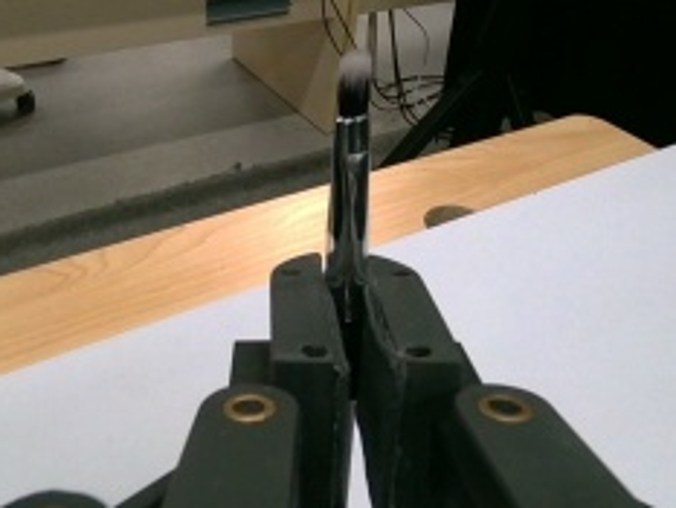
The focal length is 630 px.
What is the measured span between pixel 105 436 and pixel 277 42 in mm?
1707

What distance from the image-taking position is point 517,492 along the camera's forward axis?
59mm

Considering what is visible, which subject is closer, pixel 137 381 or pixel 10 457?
pixel 10 457

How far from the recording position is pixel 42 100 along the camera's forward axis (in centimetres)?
171.5

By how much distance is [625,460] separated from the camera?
0.301 m

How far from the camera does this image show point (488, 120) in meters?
1.573

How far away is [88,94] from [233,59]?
508 mm

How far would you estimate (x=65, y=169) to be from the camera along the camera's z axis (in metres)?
1.474

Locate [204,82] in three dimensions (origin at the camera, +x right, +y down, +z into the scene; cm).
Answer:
(-41.3, -52.5, 191.9)

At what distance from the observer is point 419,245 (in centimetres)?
40.6

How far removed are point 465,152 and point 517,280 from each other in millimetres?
184

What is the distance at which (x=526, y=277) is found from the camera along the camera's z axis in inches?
15.60

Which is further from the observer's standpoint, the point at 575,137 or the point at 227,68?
the point at 227,68

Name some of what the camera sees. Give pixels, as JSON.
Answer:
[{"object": "brush", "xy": [349, 155]}]

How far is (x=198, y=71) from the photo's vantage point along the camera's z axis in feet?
6.478

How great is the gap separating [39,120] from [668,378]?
65.75 inches

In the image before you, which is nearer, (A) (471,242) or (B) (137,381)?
(B) (137,381)

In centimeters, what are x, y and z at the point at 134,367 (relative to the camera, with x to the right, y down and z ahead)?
(-10.0, 5.6, 30.1)
